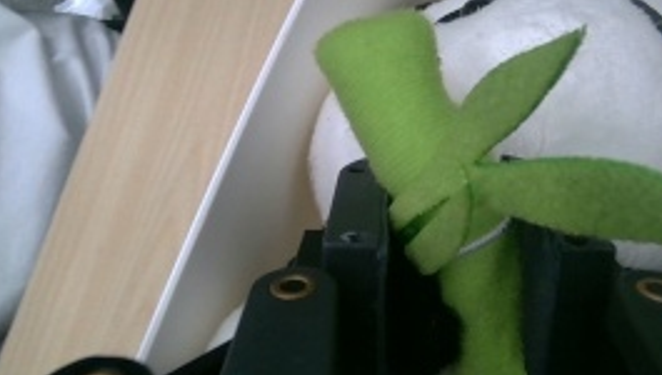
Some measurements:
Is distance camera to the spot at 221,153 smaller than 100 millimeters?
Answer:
no
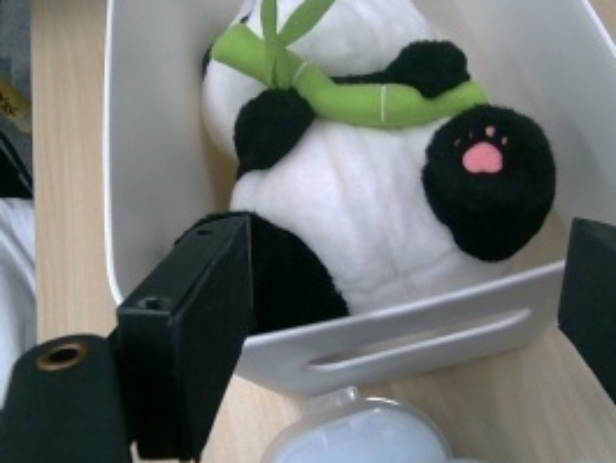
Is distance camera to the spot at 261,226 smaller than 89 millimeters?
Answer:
no
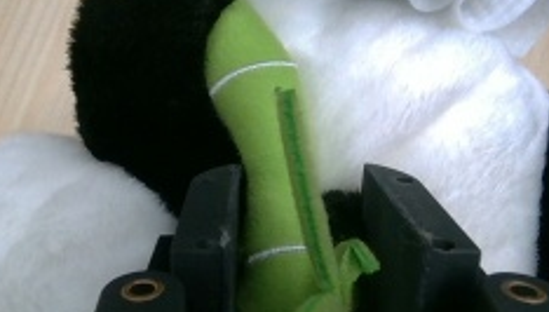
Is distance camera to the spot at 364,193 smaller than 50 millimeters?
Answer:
no
